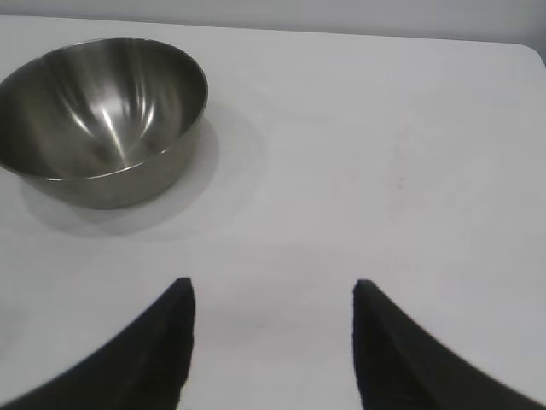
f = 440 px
Is the point at [316, 318] located more distant from the camera compared to the point at [375, 78]? No
Is the point at [147, 105] located more distant from the camera compared to the point at [203, 218]? Yes
Is the point at [93, 79] located more distant from the camera compared to the point at [63, 226]? Yes
How far is it from the point at [147, 105] over to the point at [63, 226] (centimetres)? Leave out the unit. 17
How much distance separates the camera from the point at [439, 87] (centimetres)? Leave out the unit. 55
For the log: distance between the point at [93, 79] and the point at [203, 218] (centimetres)? Leave out the unit. 21
